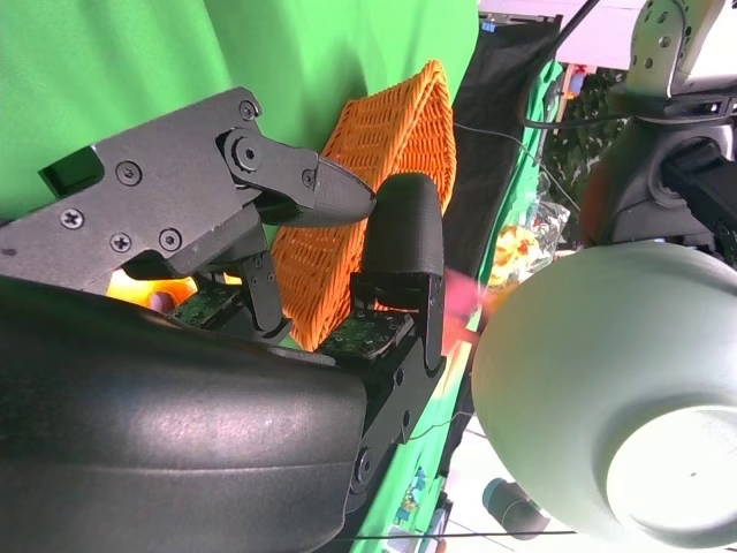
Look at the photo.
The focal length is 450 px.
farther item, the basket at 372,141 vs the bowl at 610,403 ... The basket.
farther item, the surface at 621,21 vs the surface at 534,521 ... The surface at 621,21.
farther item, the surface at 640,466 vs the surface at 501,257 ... The surface at 501,257.
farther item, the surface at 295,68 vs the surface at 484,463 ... The surface at 484,463.
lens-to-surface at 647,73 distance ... 0.266 m.
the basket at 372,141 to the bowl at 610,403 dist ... 0.259 m.
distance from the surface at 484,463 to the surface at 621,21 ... 2.313 m.
